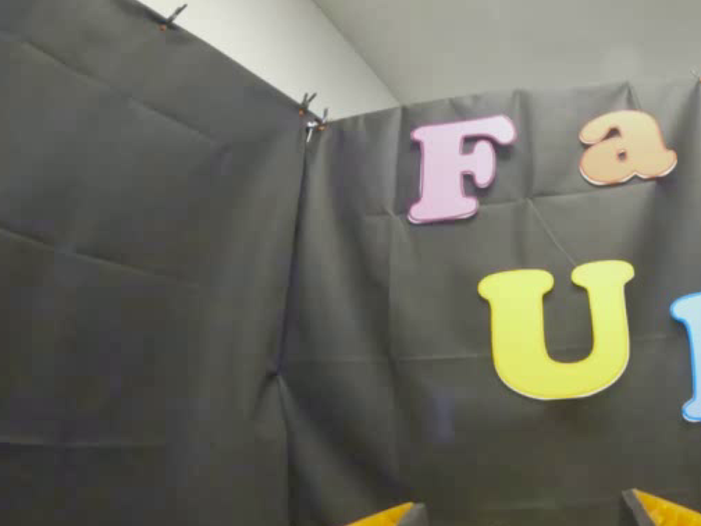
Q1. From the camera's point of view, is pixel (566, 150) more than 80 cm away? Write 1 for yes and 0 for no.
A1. 1

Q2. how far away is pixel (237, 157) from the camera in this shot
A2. Close to 130.2 cm.

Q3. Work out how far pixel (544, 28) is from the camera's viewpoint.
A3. 228.3 cm.

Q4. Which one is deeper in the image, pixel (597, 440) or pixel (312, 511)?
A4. Pixel (312, 511) is further away.

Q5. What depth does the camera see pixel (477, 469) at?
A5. Looks like 90.5 cm.

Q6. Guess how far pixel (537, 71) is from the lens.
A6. It's 262.3 cm away.

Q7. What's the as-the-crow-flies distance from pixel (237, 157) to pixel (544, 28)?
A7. About 222.6 cm apart.

